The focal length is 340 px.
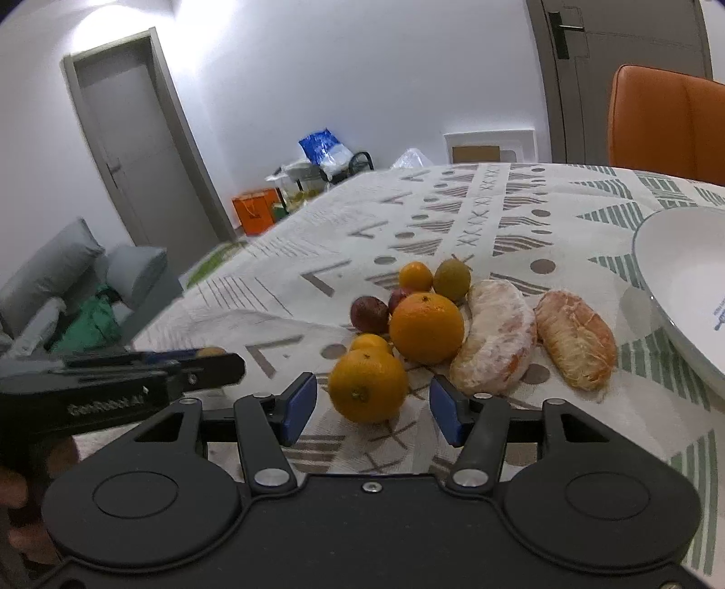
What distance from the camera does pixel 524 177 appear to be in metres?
0.366

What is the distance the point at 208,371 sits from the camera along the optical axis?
0.150 metres

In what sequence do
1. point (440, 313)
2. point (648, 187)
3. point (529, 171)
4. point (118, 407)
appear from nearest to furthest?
point (118, 407) → point (440, 313) → point (648, 187) → point (529, 171)

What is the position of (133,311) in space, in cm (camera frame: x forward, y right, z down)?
(126.5, -108.6, 5.7)

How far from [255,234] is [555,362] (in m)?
2.641

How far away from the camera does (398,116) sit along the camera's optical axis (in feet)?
5.186

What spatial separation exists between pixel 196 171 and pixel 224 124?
424 millimetres

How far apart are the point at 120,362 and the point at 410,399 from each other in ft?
0.582

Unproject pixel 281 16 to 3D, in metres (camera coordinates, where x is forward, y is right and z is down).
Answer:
(1.399, -0.530, -1.651)

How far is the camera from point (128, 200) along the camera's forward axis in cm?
186.9

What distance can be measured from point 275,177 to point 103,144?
134.8cm

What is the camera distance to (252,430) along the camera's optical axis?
0.241ft

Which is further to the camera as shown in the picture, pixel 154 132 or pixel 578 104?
pixel 154 132

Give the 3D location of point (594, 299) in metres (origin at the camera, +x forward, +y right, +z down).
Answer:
(0.182, 0.142, 0.000)

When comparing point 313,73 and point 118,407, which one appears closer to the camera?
point 118,407

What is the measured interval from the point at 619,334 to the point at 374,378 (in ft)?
0.467

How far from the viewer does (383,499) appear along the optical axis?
5.2 cm

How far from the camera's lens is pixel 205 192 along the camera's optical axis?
92.86 inches

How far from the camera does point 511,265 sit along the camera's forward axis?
9.07 inches

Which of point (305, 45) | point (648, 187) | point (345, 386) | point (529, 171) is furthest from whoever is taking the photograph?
point (305, 45)

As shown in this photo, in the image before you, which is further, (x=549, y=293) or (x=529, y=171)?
(x=529, y=171)

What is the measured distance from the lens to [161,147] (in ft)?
6.589

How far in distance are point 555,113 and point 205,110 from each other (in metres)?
2.392
